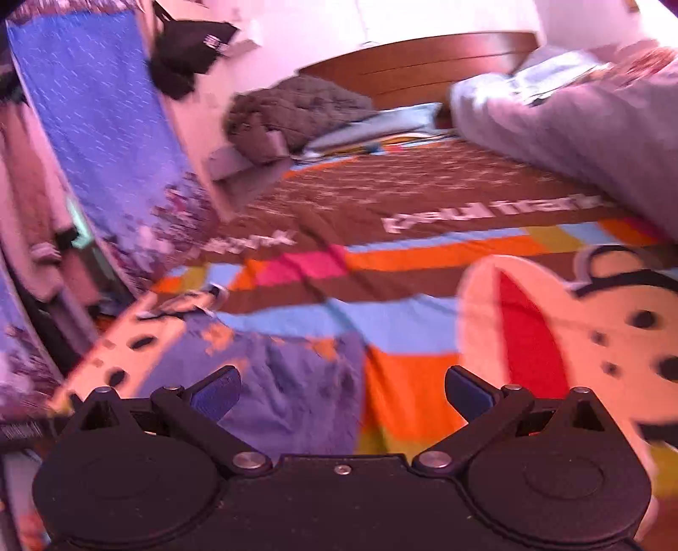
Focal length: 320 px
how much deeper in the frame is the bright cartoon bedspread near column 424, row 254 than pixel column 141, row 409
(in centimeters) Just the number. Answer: 34.2
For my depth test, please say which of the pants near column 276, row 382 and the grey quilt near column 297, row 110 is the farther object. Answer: grey quilt
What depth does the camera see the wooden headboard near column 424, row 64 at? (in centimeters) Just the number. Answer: 137.1
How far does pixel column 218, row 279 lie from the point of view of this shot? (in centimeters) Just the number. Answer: 50.8
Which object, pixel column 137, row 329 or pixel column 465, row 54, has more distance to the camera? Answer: pixel column 465, row 54
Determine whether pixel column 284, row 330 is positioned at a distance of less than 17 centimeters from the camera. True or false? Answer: false
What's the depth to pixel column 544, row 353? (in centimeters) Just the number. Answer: 22.6
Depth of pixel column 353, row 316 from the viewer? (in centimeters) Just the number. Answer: 33.5
